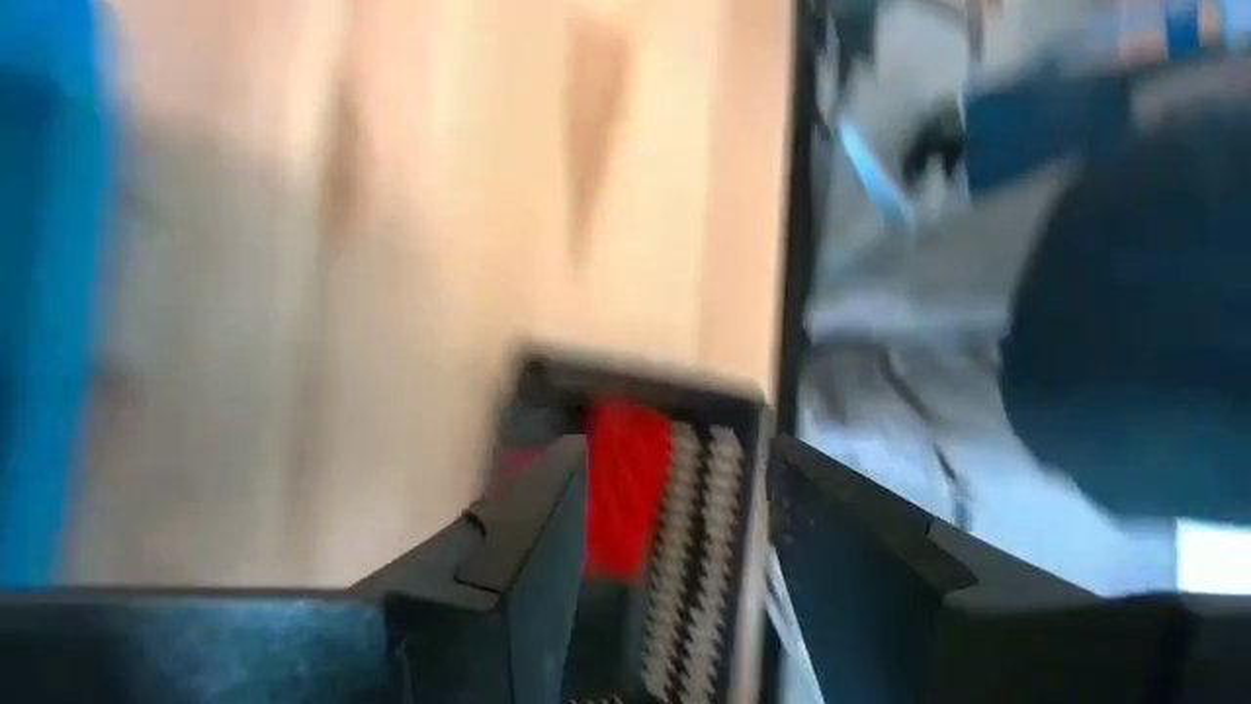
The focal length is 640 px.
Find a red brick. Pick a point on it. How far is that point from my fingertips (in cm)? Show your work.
Where the fingertips would meet: pixel (688, 468), depth ≈ 11.0 cm
Red brick: pixel (630, 489), depth ≈ 25.2 cm
Ahead = object depth - fingertip depth = 25.2 - 11.0 = 14.2 cm
Right of the fingertips ≈ -1.0 cm
Down from the fingertips ≈ 3.3 cm
Straight-line distance = √(ahead² + right² + down²) = √(14.2² + (-1.0)² + 3.3²) = 14.6 cm
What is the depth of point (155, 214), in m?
0.204
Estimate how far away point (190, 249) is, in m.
0.209
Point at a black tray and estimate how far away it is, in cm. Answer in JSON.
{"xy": [714, 513], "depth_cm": 27.5}
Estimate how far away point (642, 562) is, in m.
0.262
